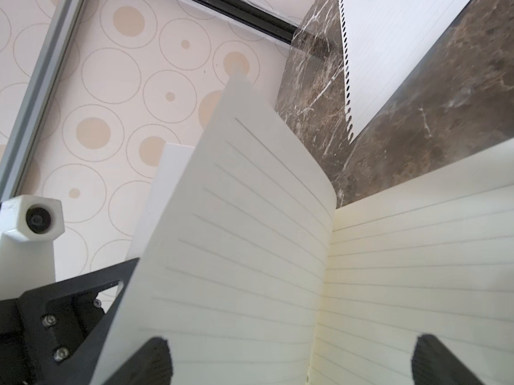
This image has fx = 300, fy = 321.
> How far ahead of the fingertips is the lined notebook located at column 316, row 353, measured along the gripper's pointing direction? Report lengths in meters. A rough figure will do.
Close to 0.08 meters.
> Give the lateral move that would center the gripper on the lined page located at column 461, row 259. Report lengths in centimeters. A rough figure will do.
Roughly 7 centimeters to the right for the lined page located at column 461, row 259.
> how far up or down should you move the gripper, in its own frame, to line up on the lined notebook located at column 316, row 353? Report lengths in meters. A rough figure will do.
For the arm to point straight at the lined notebook located at column 316, row 353, its up/down shift in the gripper frame is 0.11 meters down.
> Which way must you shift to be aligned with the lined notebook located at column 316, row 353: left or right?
Right, judging by the image.
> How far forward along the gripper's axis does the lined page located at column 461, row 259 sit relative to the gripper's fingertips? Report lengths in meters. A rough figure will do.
Estimated 0.04 meters.
